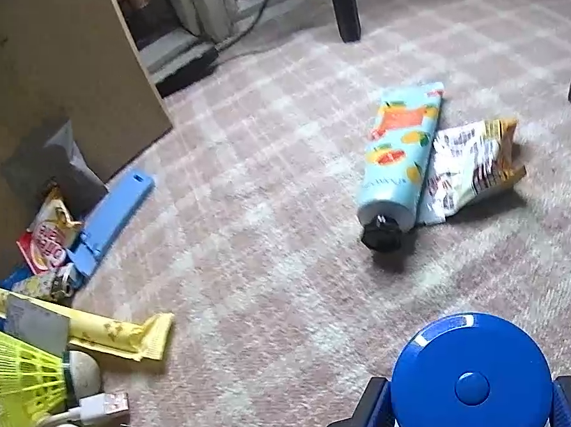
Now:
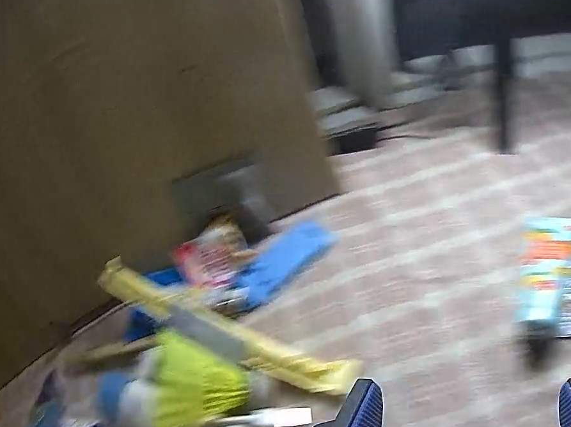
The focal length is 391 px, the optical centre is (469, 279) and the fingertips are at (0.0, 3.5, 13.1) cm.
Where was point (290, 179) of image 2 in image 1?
[118, 128]
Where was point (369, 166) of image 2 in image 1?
[201, 94]
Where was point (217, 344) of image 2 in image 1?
[49, 333]
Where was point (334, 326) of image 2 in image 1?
[153, 278]
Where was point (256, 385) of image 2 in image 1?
[79, 372]
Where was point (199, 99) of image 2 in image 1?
[13, 67]
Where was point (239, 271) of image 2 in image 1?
[71, 245]
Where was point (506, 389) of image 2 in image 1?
[356, 309]
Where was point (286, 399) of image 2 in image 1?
[111, 381]
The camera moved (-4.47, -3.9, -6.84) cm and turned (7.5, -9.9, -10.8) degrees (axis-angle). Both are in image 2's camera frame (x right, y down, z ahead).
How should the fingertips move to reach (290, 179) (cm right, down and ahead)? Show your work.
Match in image 1: (118, 128)
Lens distortion: too large to triangulate
Estimated depth ≈ 28.7 cm
Right of the camera ≈ -14.5 cm
Down from the camera ≈ -8.2 cm
Offset = (right, down, depth) - fingertips = (-14.5, -8.2, 28.7) - (0.0, 3.5, 13.1) = (-14.5, -11.7, 15.6) cm
Between the fingers? no
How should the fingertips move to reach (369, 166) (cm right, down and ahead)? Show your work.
Match in image 1: (201, 94)
Lens distortion: too large to triangulate
Estimated depth ≈ 33.9 cm
Right of the camera ≈ -9.1 cm
Down from the camera ≈ -10.4 cm
Offset = (right, down, depth) - fingertips = (-9.1, -10.4, 33.9) - (0.0, 3.5, 13.1) = (-9.1, -13.9, 20.8) cm
Between the fingers? no
